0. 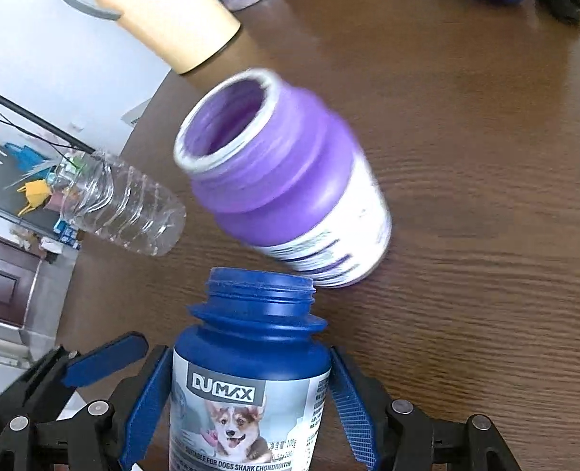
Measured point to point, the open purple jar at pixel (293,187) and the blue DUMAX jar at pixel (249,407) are 7.0 centimetres apart.
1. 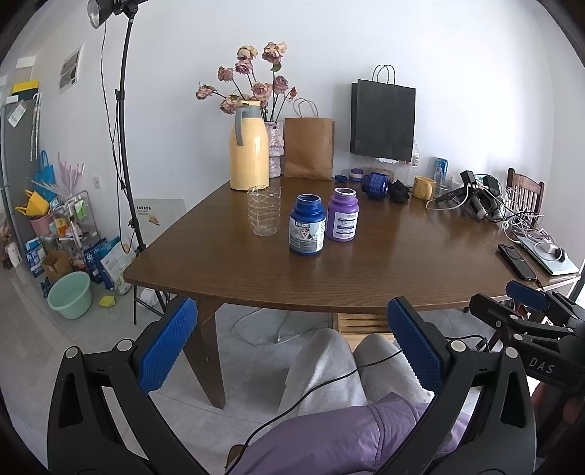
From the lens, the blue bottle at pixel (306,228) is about 37.2 centimetres away.
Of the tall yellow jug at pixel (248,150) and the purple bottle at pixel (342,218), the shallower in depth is the purple bottle.
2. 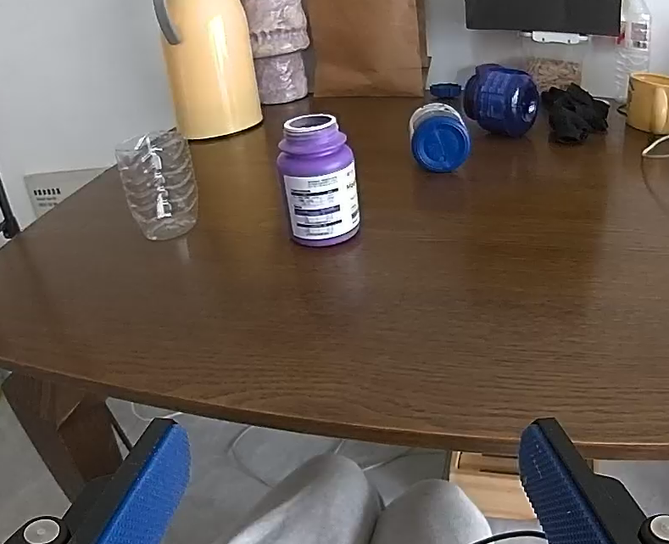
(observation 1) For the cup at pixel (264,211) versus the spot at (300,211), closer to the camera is the spot at (300,211).
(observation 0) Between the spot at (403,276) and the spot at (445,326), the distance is 3.3 centimetres.
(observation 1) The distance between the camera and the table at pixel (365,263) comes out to 37.9 centimetres.
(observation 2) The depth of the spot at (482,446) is 24.5 centimetres.
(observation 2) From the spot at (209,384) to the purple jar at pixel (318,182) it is 17.8 centimetres.
